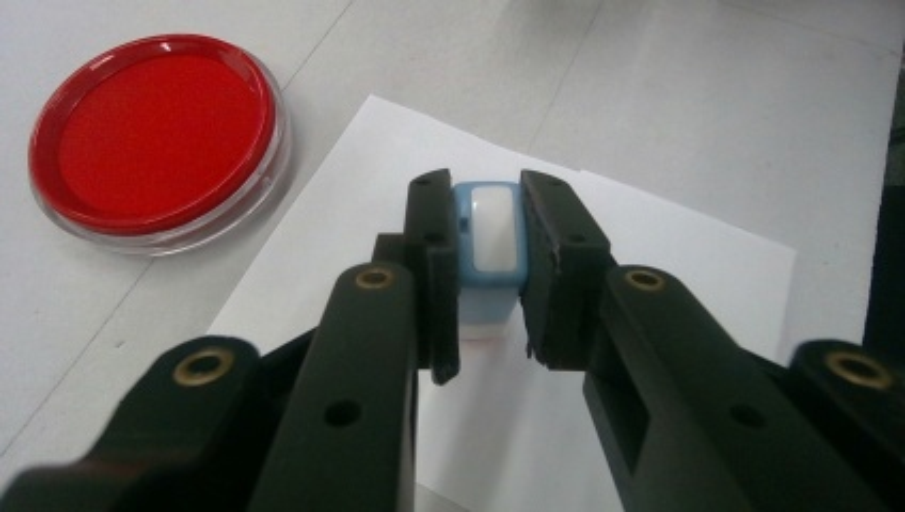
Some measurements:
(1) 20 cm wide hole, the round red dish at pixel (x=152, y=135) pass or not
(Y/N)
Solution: Y
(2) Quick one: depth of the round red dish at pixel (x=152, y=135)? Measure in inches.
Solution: 5.8 in
